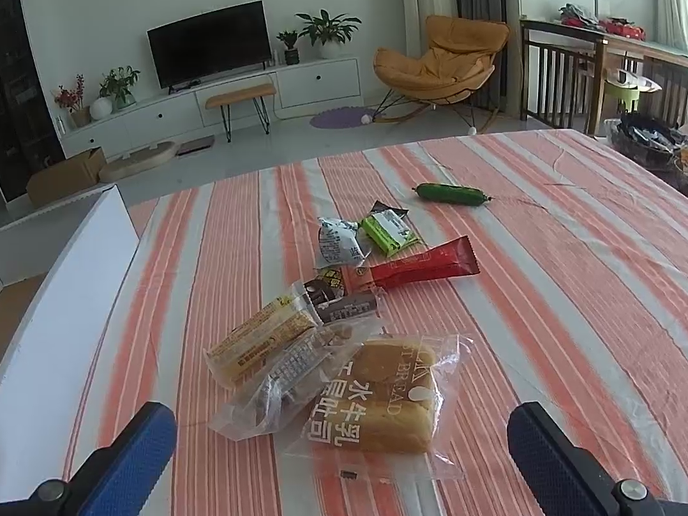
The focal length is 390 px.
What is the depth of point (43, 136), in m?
2.306
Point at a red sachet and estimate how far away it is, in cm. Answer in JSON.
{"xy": [445, 260], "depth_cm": 36.9}
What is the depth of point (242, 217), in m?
0.543
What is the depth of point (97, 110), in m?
2.345
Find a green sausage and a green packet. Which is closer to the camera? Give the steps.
Green sausage: pixel (448, 193), depth ≈ 49.4 cm
Green packet: pixel (385, 228), depth ≈ 43.1 cm
Depths: 43.1 < 49.4
Closer: green packet
